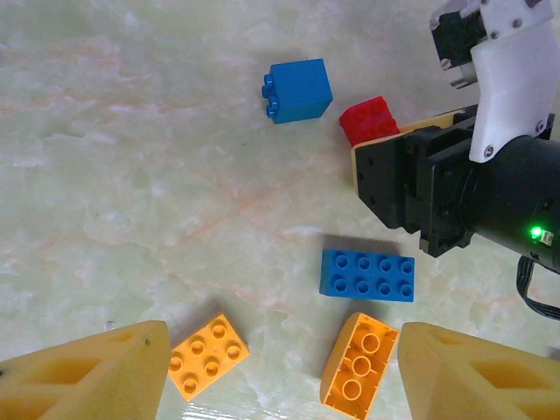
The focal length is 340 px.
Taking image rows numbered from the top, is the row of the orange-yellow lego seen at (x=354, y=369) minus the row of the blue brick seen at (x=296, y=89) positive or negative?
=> positive
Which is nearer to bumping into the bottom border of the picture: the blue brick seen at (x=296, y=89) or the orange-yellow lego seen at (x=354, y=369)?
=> the orange-yellow lego
